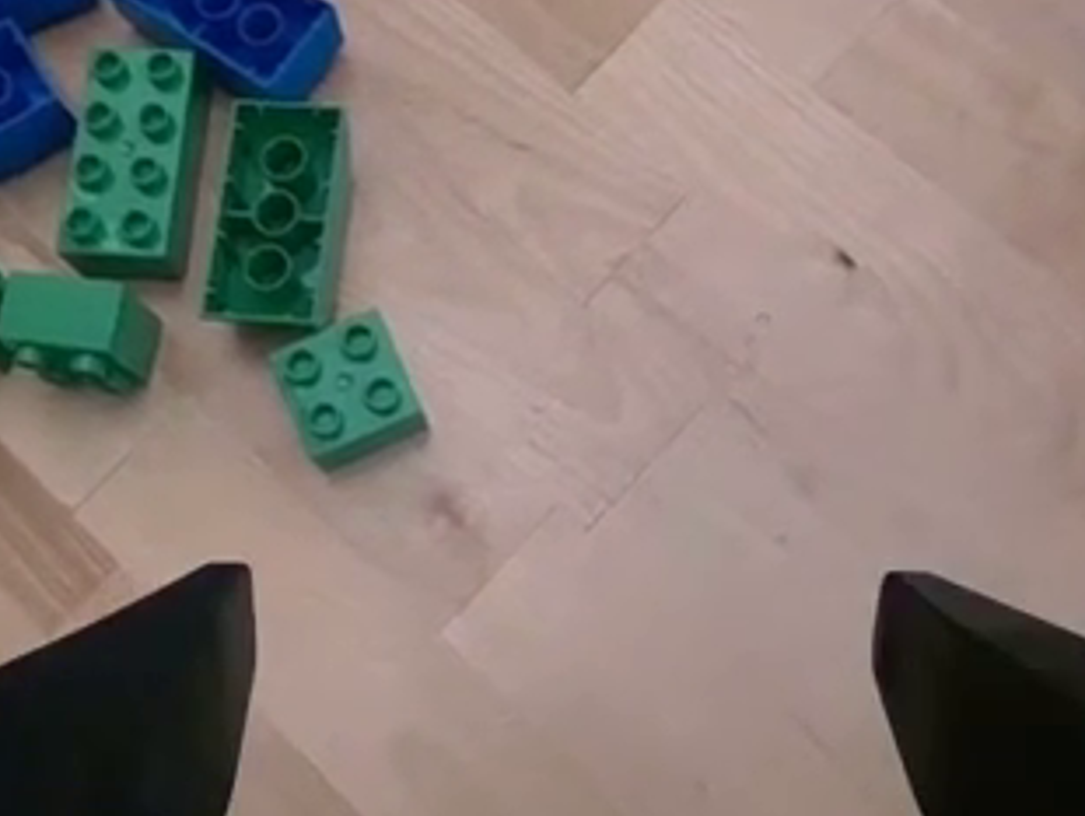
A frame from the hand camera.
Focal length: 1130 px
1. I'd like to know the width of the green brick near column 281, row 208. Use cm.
3 cm
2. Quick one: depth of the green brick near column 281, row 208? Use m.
0.31 m
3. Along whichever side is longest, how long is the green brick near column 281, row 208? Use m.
0.06 m
